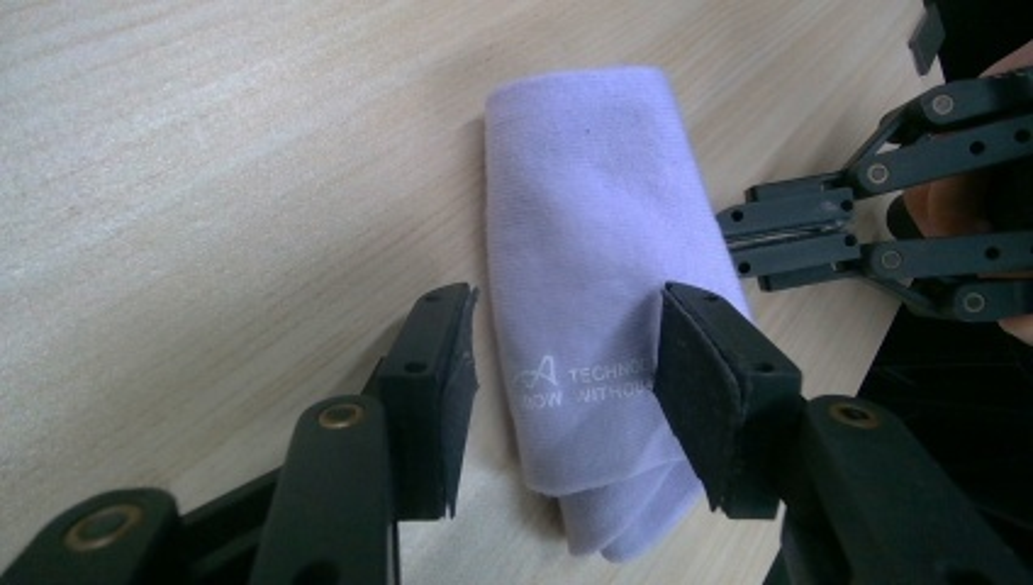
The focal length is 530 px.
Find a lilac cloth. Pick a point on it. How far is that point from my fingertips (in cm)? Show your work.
Where the fingertips would meet: pixel (562, 327), depth ~ 11.4 cm
Lilac cloth: pixel (605, 230), depth ~ 9.3 cm
Ahead = object depth - fingertip depth = 9.3 - 11.4 = -2.1 cm
Right of the fingertips ~ 0.6 cm
Down from the fingertips ~ -1.8 cm
Straight-line distance = sqrt(ahead**2 + right**2 + down**2) = sqrt((-2.1)**2 + 0.6**2 + (-1.8)**2) = 2.8 cm
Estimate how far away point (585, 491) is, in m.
0.098
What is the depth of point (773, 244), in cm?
13.7
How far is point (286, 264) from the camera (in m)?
0.095
